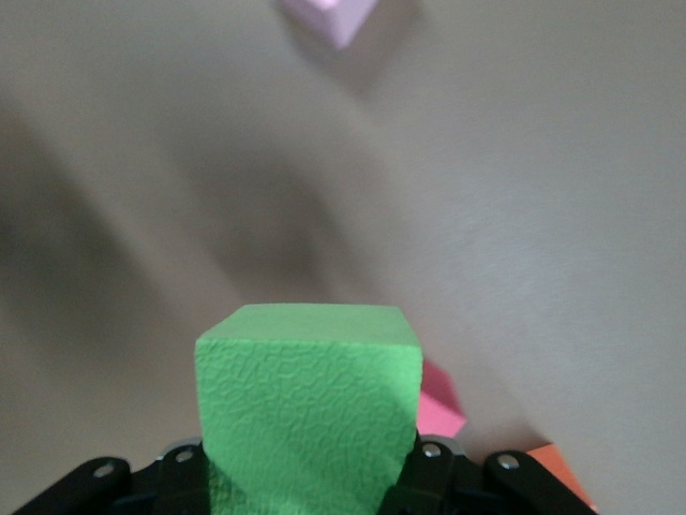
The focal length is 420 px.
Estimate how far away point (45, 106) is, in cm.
28.7
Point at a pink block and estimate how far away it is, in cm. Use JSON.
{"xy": [337, 20], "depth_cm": 24.1}
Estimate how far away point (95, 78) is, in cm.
28.0
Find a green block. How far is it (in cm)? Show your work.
Position in the image: (308, 386)
Endpoints: (199, 409), (416, 409)
Apparent size = 416 - 199 = 217 px
Physical size ≈ 5.6 cm
Depth = focal length × physical size / apparent size = 420 × 5.6 / 217 = 10.8 cm
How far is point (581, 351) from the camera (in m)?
0.273
